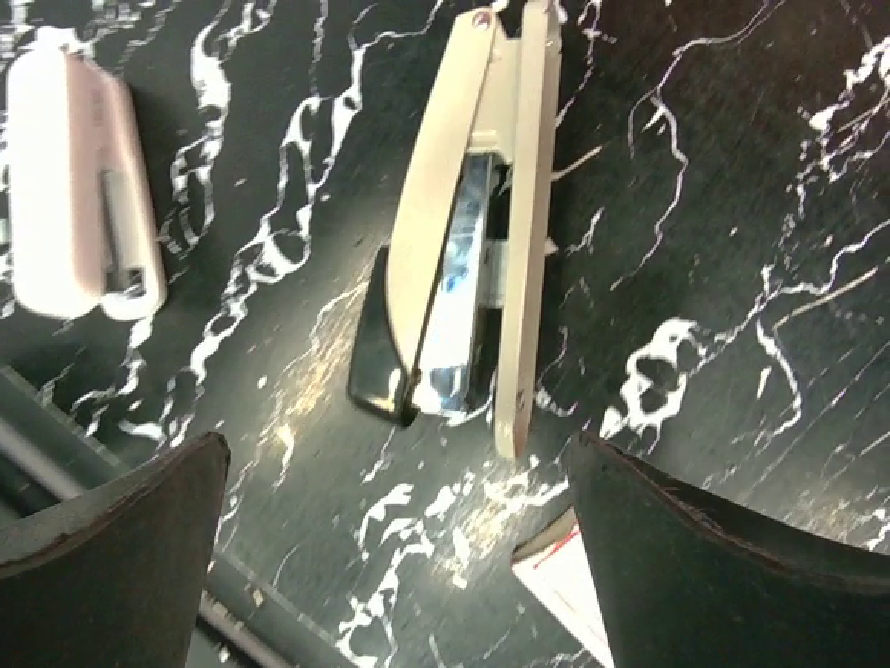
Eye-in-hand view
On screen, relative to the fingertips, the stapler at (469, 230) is higher.
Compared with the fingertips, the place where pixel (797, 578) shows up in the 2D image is lower.
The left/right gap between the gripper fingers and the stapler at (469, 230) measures 2.4 cm to the right.
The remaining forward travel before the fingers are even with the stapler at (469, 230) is 9.2 cm.
